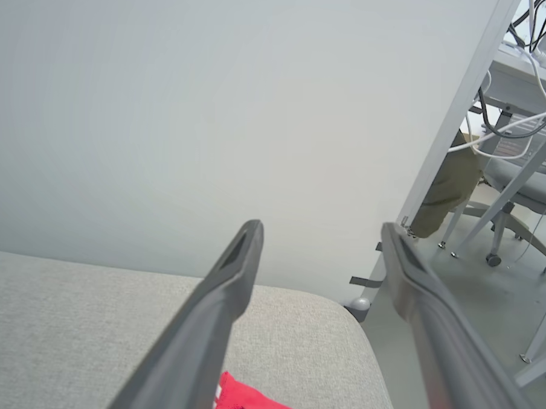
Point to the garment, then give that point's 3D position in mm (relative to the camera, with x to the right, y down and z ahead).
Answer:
[253, 405], at (-16, 173, 257)

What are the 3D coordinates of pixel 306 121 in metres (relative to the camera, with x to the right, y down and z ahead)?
(0.052, -0.129, 0.460)

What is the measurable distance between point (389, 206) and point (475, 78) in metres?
0.24

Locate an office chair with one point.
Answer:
(534,197)

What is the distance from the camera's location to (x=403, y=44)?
0.40m

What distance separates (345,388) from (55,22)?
0.60 meters

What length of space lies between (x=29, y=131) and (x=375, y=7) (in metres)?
0.56

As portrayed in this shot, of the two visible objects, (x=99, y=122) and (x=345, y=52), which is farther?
(x=99, y=122)

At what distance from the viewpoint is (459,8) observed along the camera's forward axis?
0.37 meters

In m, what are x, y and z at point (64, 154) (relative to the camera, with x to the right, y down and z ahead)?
(-0.337, -0.081, 0.516)

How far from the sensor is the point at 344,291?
617 millimetres

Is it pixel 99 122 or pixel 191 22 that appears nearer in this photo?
pixel 191 22

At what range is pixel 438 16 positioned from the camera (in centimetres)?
37.5

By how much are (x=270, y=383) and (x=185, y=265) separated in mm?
340

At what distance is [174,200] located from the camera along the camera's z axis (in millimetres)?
539

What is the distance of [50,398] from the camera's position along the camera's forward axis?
25.7cm

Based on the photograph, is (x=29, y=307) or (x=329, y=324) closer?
(x=29, y=307)

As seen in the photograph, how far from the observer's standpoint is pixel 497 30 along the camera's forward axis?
1.245 ft

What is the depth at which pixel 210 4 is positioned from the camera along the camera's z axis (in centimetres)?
39.8
